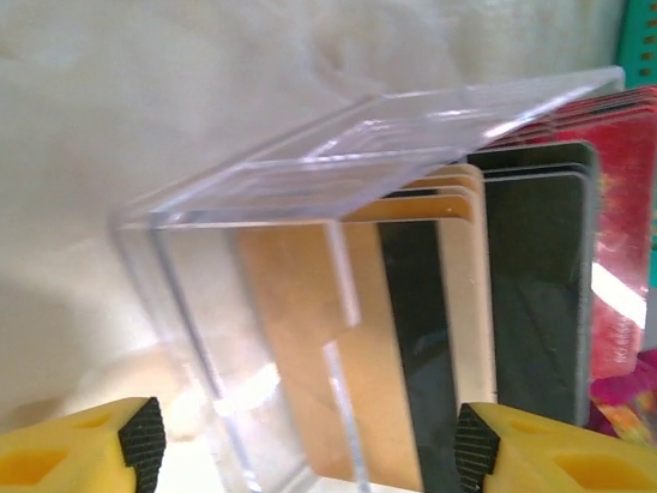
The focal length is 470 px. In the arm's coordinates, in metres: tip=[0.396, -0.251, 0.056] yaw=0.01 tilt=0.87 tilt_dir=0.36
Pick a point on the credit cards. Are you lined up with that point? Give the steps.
Credit cards: at (530, 284)
Where the gripper would land, going straight down: (197, 367)
Gap right in the image ≈ 0.047 m
Gap up in the image ≈ 0.024 m
Image right, in the arm's axes = (cos(yaw), sin(yaw)) = (cos(0.01), sin(0.01)) = (1.000, 0.010)
Image up, in the arm's axes = (-sin(yaw), cos(yaw)) = (-0.010, 1.000)
Move = gap right * image right + gap up * image up = 0.047 * (1.000, 0.010) + 0.024 * (-0.010, 1.000) = (0.047, 0.024) m
Target = tip + move = (0.396, -0.251) + (0.047, 0.024) = (0.443, -0.227) m
Distance to move = sqrt(0.047^2 + 0.024^2) = 0.053 m
Lined up (within 0.02 m)? 0.053 >= 0.02, so no
